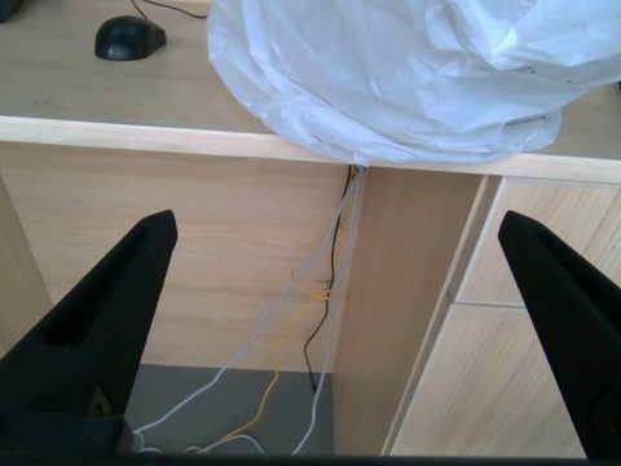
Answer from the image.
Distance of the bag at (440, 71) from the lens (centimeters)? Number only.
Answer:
20.8
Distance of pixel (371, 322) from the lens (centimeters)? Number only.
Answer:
68.1
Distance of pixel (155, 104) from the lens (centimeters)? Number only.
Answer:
30.9
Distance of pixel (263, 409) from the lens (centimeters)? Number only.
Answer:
108.8
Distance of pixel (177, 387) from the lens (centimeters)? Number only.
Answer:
111.9
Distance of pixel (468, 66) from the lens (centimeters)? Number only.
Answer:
20.6
